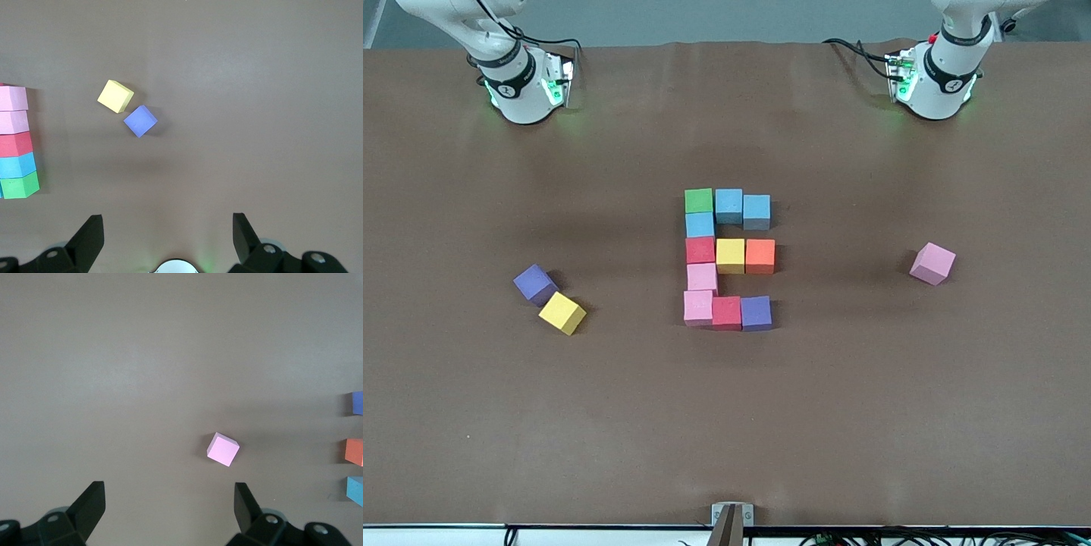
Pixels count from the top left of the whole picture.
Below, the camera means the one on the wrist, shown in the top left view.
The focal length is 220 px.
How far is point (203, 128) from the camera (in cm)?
63.1
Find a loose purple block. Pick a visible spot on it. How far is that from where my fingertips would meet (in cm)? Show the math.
Where the fingertips would meet: pixel (168, 217), depth ≈ 16.4 cm
Loose purple block: pixel (140, 121), depth ≈ 56.7 cm
Forward = object depth - fingertip depth = 56.7 - 16.4 = 40.3 cm
Right of the fingertips ≈ -9.9 cm
Down from the fingertips ≈ -10.2 cm
Straight-line distance = √(forward² + right² + down²) = √(40.3² + (-9.9)² + (-10.2)²) = 42.7 cm
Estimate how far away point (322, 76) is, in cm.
60.2
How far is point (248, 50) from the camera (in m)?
0.590
